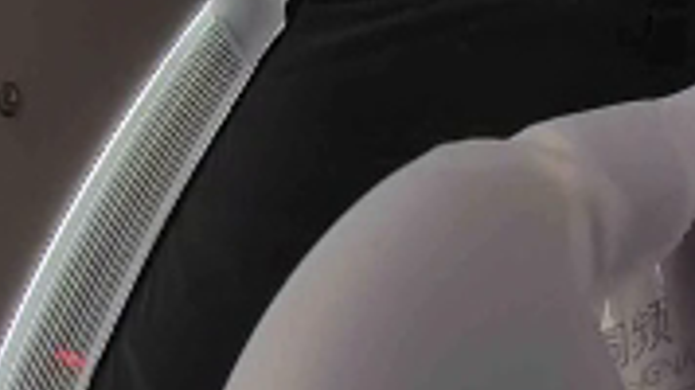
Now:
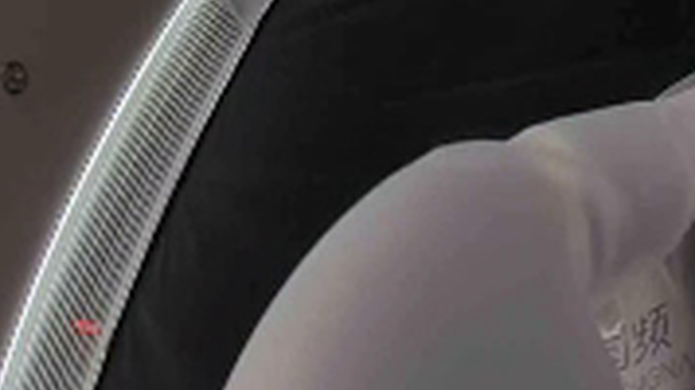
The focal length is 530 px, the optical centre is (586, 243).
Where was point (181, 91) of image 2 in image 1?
[177, 125]
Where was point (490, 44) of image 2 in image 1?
[489, 110]
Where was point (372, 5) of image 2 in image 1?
[374, 55]
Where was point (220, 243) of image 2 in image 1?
[207, 289]
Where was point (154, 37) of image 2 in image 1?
[152, 67]
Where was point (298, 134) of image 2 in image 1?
[291, 184]
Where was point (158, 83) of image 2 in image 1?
[154, 115]
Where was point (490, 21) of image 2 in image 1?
[491, 85]
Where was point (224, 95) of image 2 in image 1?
[221, 132]
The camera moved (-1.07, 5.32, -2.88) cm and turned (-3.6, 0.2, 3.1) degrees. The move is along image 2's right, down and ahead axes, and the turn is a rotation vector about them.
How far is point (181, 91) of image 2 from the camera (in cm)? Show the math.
Same point in image 1: (177, 125)
Lens distortion: too large to triangulate
Depth by eye ≈ 98.0 cm
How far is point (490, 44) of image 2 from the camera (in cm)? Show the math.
Same point in image 1: (489, 110)
Lens distortion: too large to triangulate
Depth by eye ≈ 92.8 cm
